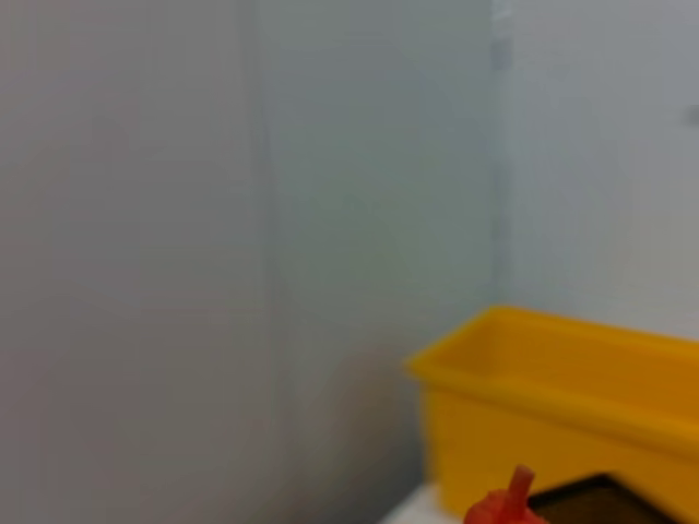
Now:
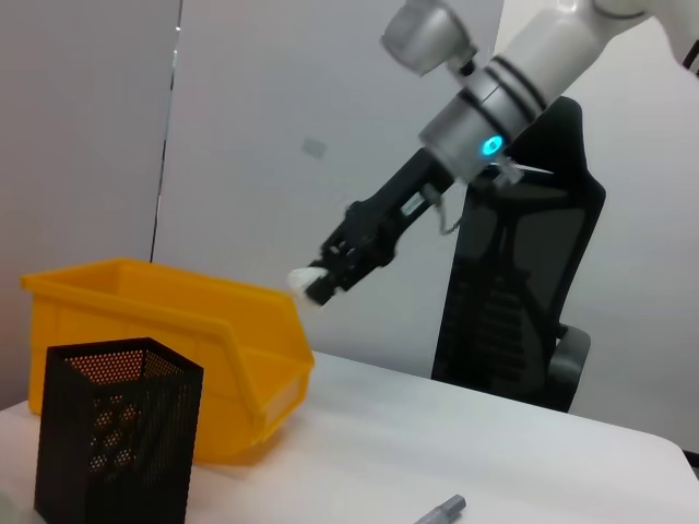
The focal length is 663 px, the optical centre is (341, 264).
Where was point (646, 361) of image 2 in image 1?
out of view
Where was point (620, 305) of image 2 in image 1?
out of view
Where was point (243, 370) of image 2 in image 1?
out of view
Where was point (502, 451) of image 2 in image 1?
out of view
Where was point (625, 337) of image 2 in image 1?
out of view
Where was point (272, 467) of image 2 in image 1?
out of view
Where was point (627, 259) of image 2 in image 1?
out of view
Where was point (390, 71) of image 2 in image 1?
out of view
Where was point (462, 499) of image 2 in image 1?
out of view
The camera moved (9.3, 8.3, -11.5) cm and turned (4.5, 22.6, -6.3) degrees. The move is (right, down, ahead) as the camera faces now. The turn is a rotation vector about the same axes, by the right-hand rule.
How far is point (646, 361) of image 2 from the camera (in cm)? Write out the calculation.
Same point in image 1: out of view, so can't triangulate
Depth by eye ≈ 223.0 cm
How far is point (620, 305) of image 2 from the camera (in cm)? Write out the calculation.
Same point in image 1: out of view, so can't triangulate
Depth by eye ≈ 219.1 cm
